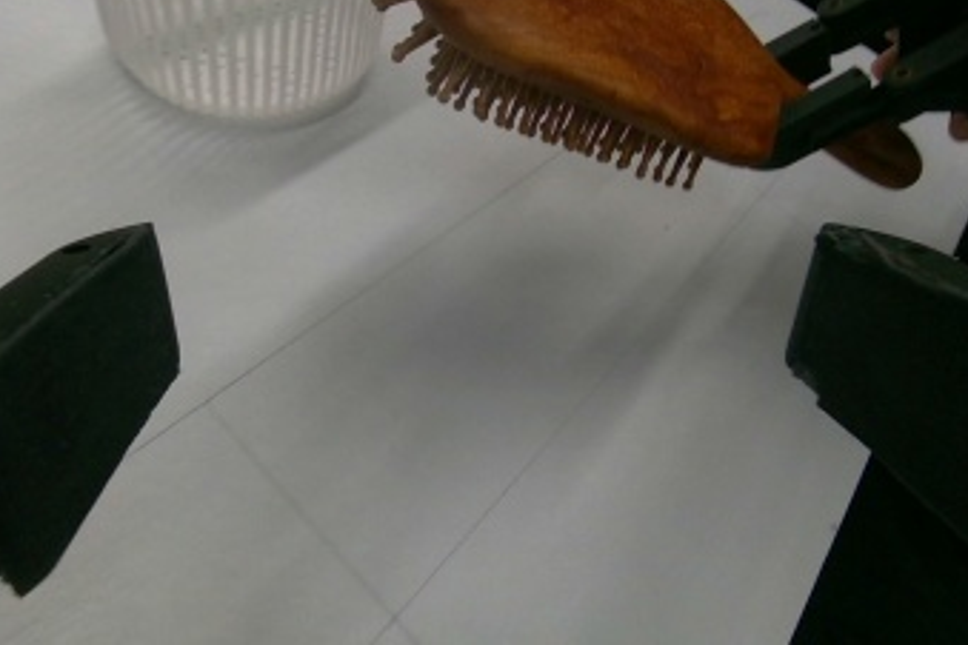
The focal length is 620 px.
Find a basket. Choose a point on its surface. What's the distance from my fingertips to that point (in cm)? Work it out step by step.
Where the fingertips would meet: at (470, 275), depth ≈ 10.8 cm
Basket: at (227, 29), depth ≈ 23.2 cm
Ahead = object depth − fingertip depth = 23.2 − 10.8 = 12.4 cm
Right of the fingertips ≈ -8.6 cm
Down from the fingertips ≈ -9.8 cm
Distance = √(ahead² + right² + down²) = √(12.4² + (-8.6)² + (-9.8)²) = 18.0 cm
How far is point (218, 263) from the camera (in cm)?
23.7
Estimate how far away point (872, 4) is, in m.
0.210
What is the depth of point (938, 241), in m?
0.380
